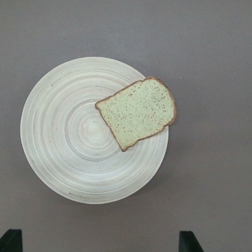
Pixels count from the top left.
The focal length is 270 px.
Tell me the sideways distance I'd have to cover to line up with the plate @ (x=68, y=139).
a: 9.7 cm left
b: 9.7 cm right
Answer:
a: 9.7 cm left
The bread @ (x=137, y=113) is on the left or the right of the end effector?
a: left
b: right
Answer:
b: right
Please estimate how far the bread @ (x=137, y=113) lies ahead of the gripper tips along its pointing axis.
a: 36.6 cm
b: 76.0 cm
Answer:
a: 36.6 cm
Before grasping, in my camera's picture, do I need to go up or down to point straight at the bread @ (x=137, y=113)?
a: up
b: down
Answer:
a: up
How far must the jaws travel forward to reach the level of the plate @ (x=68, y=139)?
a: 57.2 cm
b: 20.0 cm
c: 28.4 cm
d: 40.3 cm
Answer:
d: 40.3 cm
